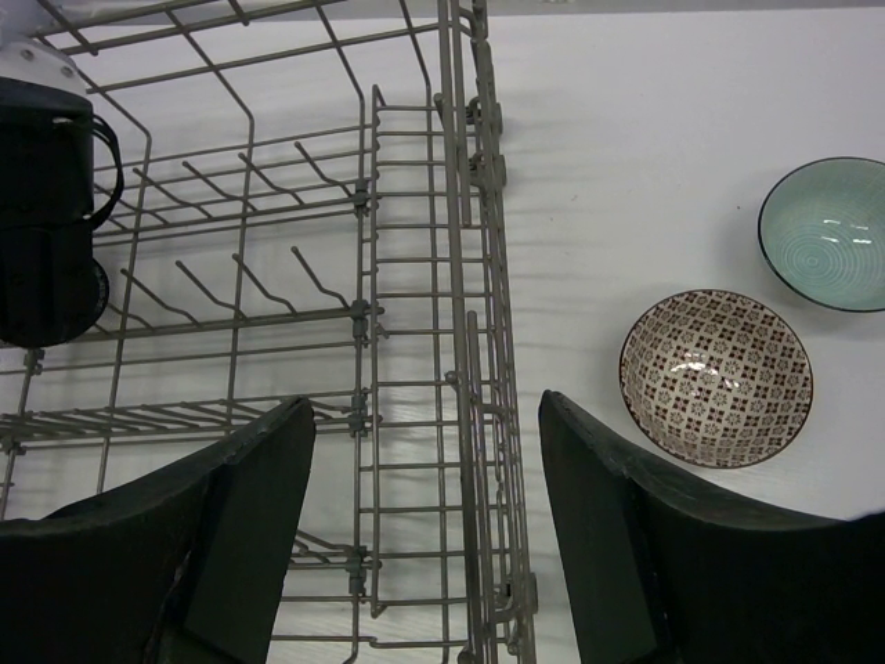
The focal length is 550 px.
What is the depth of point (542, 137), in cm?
47.8
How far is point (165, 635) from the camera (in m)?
0.072
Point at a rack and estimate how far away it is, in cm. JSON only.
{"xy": [321, 262], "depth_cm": 46.6}
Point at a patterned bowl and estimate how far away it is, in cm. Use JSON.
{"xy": [714, 365], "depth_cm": 39.5}
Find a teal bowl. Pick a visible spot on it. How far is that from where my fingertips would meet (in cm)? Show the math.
Where the fingertips would meet: pixel (426, 407), depth ≈ 14.9 cm
Teal bowl: pixel (822, 217), depth ≈ 38.8 cm
Forward = object depth − fingertip depth = 38.8 − 14.9 = 23.9 cm
Right of the fingertips ≈ 27.6 cm
Down from the fingertips ≈ -10.4 cm
Distance = √(forward² + right² + down²) = √(23.9² + 27.6² + (-10.4)²) = 38.0 cm
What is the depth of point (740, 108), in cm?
45.2
